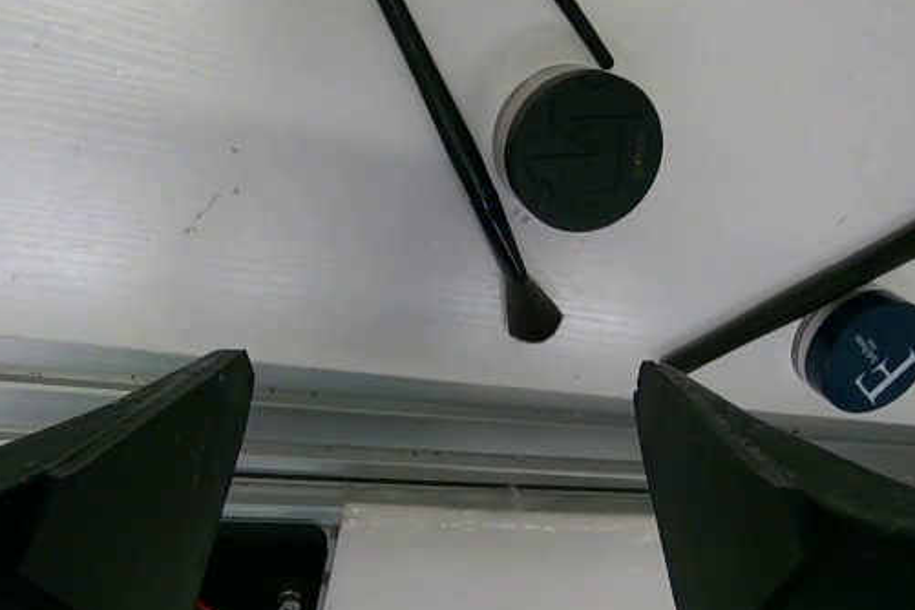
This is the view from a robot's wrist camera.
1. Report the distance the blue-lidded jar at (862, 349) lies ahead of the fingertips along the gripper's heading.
That'd be 120 millimetres.
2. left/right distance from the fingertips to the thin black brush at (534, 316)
That's 34 millimetres right.
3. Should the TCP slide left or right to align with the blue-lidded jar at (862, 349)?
Right, judging by the image.
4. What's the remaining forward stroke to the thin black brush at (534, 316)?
Approximately 112 millimetres.
